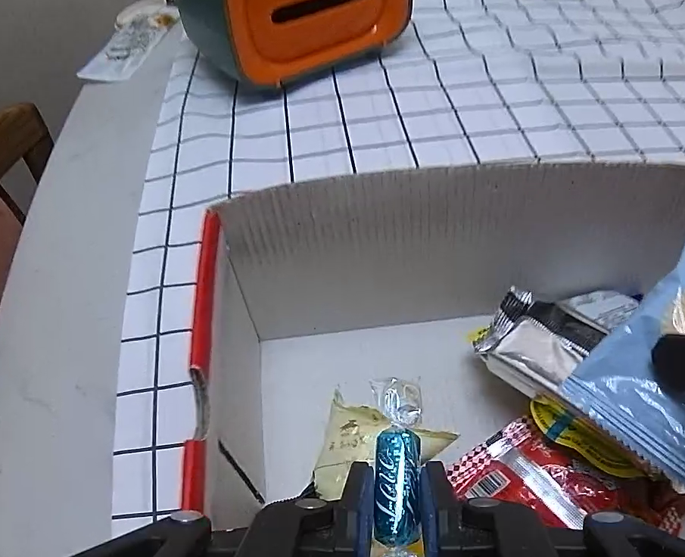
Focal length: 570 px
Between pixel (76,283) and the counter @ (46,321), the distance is 3.6 centimeters.
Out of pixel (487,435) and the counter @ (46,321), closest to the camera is pixel (487,435).
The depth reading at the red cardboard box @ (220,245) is 25.4 centimeters.
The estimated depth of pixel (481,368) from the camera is 30.6 centimeters.
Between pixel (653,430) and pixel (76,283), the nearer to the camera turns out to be pixel (653,430).
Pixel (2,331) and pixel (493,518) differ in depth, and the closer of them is pixel (493,518).
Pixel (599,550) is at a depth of 7.7 centimeters.
